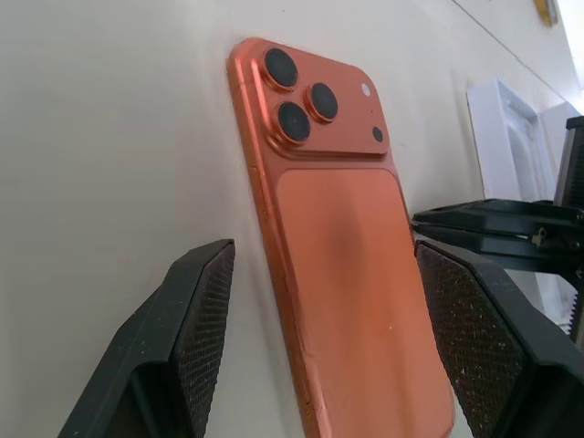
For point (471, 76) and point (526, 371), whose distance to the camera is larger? point (471, 76)
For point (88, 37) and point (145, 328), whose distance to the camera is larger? point (88, 37)
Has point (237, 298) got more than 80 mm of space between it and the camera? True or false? true
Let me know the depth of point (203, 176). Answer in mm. about 106 mm
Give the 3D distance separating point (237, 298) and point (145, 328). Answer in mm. about 42 mm
